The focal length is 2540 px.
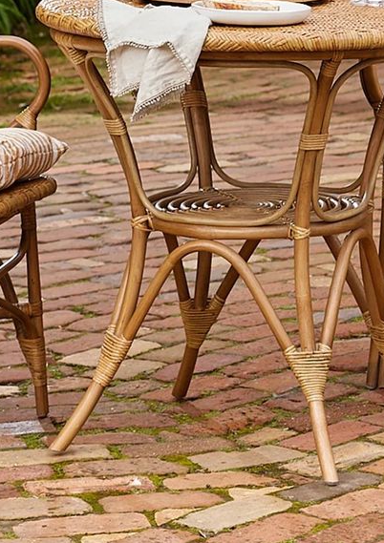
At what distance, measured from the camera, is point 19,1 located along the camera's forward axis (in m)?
12.9

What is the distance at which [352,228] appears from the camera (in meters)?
5.32

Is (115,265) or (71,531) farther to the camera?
(115,265)

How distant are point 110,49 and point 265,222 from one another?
1.67 feet

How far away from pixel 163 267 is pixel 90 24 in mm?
573

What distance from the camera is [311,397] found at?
16.7 ft

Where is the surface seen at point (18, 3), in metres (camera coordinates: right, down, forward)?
(-0.90, -1.39, 13.12)

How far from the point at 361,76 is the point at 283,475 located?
114cm

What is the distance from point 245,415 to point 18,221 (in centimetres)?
282

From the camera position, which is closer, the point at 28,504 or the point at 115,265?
the point at 28,504

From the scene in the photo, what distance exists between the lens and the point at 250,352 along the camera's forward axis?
246 inches

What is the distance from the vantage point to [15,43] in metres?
5.43

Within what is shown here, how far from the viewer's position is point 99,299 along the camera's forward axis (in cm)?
691

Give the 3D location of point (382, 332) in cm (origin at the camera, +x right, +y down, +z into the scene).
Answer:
(41, 13, 545)

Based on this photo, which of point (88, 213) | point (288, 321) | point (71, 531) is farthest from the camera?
point (88, 213)

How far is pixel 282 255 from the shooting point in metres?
7.53

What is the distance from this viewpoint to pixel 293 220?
17.0 ft

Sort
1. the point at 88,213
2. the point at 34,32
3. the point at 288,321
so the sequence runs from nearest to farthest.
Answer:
the point at 288,321
the point at 88,213
the point at 34,32

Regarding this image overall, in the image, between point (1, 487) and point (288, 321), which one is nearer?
point (1, 487)

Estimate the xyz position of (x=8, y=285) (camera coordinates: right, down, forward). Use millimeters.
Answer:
(-412, 32, 5693)

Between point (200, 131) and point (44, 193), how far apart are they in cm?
49

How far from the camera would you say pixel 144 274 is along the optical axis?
7248 millimetres

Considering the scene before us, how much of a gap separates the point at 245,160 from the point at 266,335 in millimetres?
2893
